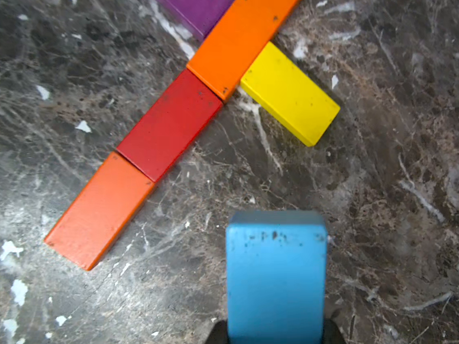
grip width for the yellow block near [289, 92]: 3.2 cm
the red block near [170, 124] estimated length: 6.1 cm
depth to the yellow block near [289, 92]: 17.1 cm
longest side of the yellow block near [289, 92]: 6.0 cm
farther from viewpoint the orange block near [247, 21] vs the blue block near [276, 274]: the orange block
